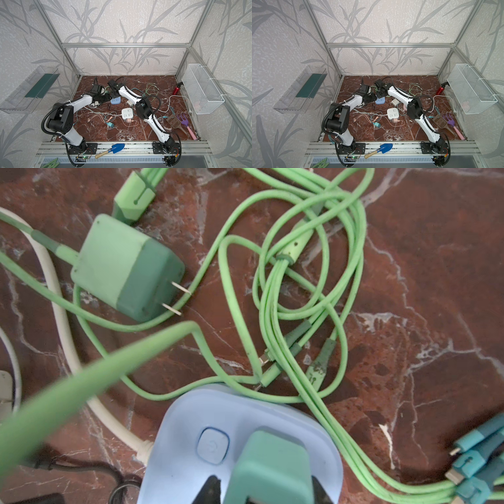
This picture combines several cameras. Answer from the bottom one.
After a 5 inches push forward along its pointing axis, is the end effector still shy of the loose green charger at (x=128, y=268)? Nope.
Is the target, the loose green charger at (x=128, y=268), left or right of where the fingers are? Left!
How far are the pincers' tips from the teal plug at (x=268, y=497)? Close to 2.8 centimetres.
